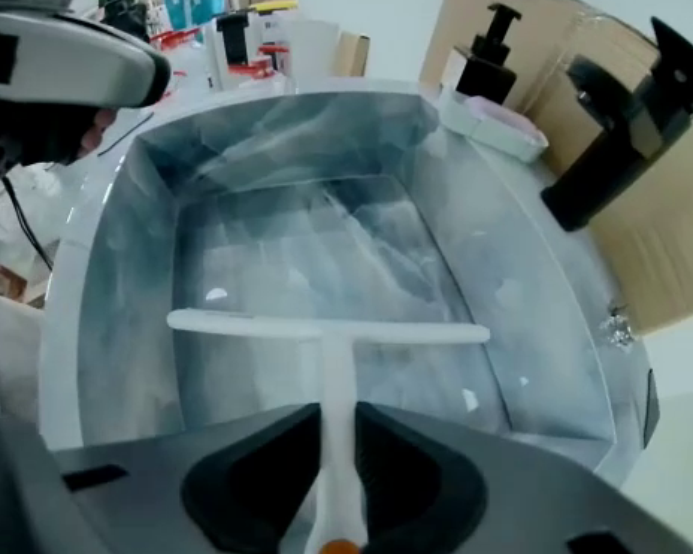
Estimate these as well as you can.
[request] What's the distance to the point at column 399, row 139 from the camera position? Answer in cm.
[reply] Around 29.7 centimetres
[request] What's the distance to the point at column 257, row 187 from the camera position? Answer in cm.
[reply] Around 30.0 centimetres
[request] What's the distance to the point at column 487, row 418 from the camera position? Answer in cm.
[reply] Around 20.5 centimetres
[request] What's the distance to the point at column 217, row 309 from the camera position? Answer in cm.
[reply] Around 22.1 centimetres
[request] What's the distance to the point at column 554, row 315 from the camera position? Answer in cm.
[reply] Around 14.7 centimetres
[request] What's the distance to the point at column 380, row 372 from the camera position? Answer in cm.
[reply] Around 21.6 centimetres
